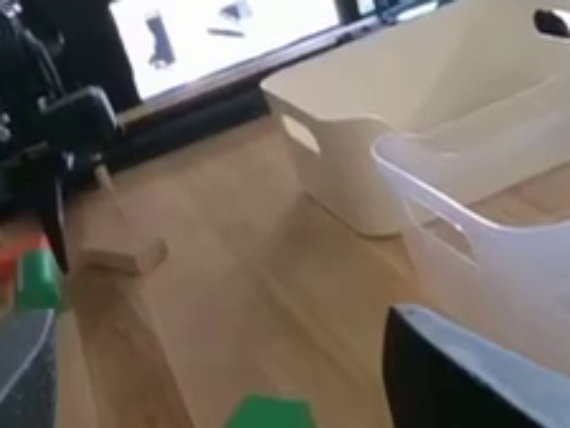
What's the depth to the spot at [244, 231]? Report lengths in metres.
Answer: approx. 0.561 m
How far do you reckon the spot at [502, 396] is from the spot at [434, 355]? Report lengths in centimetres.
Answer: approx. 1.3 cm
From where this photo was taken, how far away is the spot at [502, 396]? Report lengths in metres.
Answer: approx. 0.083 m
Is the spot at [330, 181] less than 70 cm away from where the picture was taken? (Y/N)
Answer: Y
